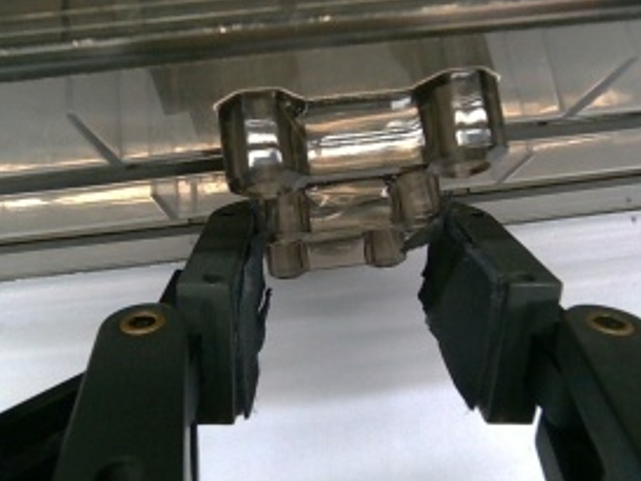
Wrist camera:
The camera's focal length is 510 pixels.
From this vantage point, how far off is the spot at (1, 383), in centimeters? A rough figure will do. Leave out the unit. 14
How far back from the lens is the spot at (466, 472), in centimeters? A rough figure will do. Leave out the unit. 14
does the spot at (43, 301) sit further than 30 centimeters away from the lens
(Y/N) N
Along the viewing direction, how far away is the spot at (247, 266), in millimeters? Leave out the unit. 84
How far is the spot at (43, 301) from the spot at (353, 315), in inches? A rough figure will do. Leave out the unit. 3
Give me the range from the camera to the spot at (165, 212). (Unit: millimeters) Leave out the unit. 91
